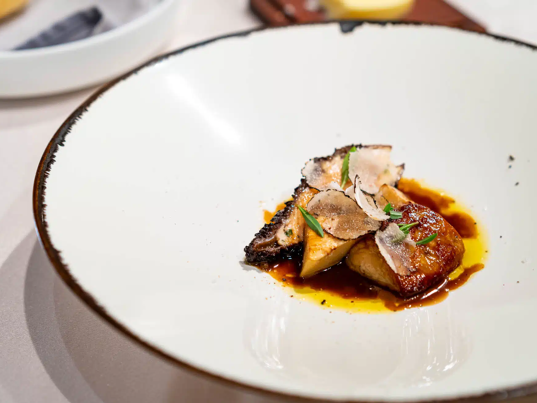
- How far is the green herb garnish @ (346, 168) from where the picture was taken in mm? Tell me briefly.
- Roughly 342 mm from the viewpoint.
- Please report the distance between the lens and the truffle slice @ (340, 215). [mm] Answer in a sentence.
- It's about 321 mm away.
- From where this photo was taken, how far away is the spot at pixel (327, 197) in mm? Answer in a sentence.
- The camera is 323 mm from the spot at pixel (327, 197).
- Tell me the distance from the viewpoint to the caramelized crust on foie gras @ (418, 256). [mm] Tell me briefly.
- Depth: 311 mm.
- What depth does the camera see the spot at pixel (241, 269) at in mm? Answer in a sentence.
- Its depth is about 312 mm.
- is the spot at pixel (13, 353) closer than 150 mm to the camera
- No.
